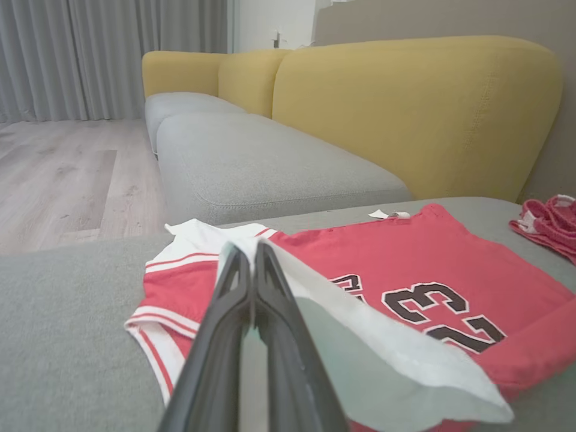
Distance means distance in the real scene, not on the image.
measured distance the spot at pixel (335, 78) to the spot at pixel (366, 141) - 30 cm
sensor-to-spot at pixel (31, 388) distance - 16 cm
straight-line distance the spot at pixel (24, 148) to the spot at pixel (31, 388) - 253 cm
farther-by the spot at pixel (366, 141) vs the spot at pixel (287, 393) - 91 cm
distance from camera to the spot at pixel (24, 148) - 189 cm
